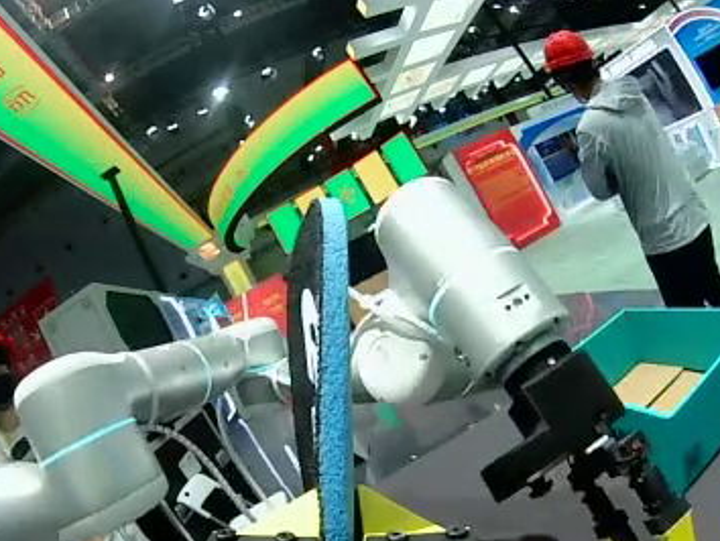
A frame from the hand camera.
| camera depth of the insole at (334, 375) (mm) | 96 |
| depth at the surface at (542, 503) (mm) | 600 |
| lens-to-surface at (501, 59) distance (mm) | 8282 |
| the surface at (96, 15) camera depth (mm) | 4127 |
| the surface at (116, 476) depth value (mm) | 329 |
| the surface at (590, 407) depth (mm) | 259 |
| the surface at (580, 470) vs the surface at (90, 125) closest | surface at (580, 470) |
